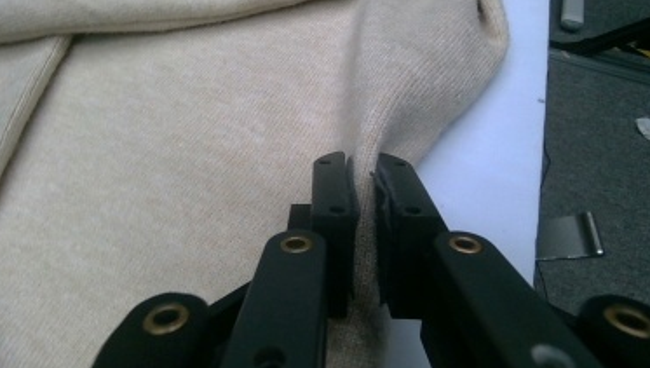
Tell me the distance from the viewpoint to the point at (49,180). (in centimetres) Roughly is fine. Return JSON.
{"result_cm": 16}
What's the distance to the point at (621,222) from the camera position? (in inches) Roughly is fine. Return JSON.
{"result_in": 35}
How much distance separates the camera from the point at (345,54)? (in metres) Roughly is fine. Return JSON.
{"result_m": 0.17}
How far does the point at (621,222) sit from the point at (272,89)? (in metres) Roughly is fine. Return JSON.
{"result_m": 1.03}
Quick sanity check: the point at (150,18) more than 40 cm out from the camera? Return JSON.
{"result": false}
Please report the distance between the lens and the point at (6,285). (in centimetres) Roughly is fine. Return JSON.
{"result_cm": 12}
